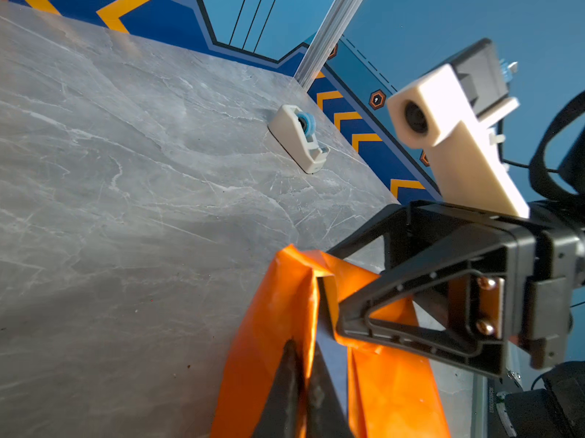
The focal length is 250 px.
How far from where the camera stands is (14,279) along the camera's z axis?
0.546 ft

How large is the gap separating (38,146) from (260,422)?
0.926ft

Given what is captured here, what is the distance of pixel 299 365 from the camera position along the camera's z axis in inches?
3.25

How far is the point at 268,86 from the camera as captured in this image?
55.9 centimetres

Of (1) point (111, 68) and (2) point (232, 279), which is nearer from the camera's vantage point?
(2) point (232, 279)

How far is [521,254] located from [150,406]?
0.223m

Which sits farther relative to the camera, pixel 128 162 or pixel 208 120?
pixel 208 120

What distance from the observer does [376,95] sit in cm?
63.8

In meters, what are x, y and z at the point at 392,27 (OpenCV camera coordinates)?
(0.247, -0.442, 0.583)

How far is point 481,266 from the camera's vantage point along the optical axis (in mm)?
108

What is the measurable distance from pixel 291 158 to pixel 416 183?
1.247 feet

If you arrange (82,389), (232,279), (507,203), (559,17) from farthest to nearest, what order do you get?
(559,17), (232,279), (82,389), (507,203)

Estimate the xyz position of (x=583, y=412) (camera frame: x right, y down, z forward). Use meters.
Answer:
(0.330, 0.206, 0.266)

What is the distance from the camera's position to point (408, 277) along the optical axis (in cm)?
11.3

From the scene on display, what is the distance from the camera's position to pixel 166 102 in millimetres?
342

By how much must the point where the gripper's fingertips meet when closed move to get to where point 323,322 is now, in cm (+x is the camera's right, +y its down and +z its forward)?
(0.9, -0.4, 1.7)

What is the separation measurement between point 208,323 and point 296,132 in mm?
314

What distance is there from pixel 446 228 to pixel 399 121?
6.5 cm

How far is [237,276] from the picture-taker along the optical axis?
0.823ft

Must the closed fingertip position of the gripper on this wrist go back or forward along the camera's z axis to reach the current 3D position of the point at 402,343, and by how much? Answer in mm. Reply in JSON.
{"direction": "forward", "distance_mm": 22}

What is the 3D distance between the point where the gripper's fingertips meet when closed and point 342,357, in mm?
23

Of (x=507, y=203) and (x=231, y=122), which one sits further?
(x=231, y=122)

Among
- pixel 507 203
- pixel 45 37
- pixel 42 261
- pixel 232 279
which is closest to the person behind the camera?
pixel 507 203

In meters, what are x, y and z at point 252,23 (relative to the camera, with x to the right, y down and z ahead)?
(-0.084, -0.398, 0.532)

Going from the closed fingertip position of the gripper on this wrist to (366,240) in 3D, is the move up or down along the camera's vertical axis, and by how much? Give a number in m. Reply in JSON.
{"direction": "up", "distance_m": 0.035}

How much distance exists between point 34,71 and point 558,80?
2.632 ft

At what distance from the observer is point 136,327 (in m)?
0.185
